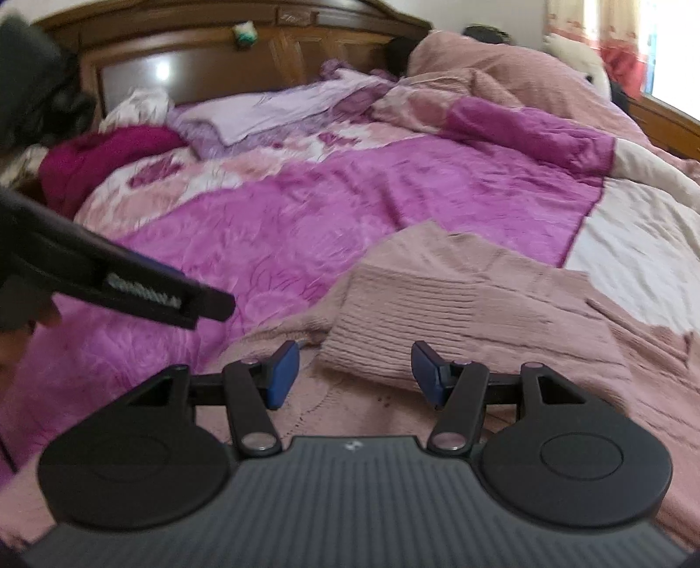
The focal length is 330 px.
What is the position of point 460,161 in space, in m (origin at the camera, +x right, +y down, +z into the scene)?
(0.193, -0.200, 0.556)

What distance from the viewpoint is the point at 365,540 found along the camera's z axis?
3.4cm

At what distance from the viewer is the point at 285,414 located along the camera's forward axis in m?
0.17

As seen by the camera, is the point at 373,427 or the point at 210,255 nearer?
the point at 373,427

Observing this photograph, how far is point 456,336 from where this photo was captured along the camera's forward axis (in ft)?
0.59

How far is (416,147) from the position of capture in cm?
63.2

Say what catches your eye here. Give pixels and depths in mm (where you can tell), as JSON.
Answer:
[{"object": "sweater", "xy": [503, 280]}, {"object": "wooden headboard", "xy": [210, 53], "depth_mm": 849}, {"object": "dark red cloth", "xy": [101, 153], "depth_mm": 470}, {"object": "bunched pink cover", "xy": [503, 74], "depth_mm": 863}, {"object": "lilac pillow", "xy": [271, 109], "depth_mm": 650}, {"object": "ribbed cuff", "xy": [407, 319], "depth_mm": 194}]

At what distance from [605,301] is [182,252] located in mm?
422

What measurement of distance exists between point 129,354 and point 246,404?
17.7 centimetres

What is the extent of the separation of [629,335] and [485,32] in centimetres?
261.5

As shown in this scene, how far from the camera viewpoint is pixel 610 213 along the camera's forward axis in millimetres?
410

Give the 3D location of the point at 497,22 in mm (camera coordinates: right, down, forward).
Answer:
(1186, -2065, 1927)

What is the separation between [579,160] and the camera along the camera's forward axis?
53.7 cm

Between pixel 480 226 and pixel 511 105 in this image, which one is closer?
pixel 480 226

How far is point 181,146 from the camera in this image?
55.3cm

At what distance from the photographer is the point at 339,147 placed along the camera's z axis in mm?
601

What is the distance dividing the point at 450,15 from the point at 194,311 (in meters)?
2.65

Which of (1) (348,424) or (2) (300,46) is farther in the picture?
(2) (300,46)
